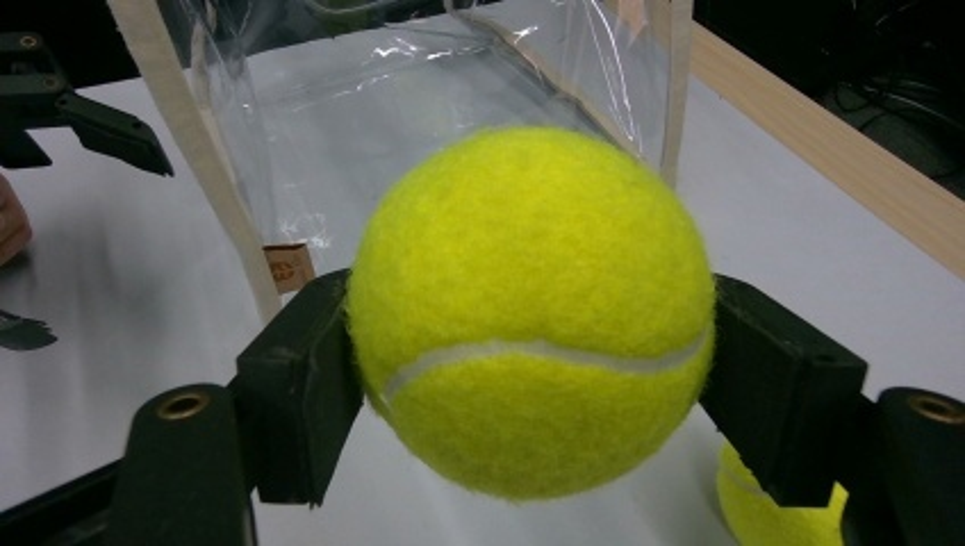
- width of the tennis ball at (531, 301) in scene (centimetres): 5.4
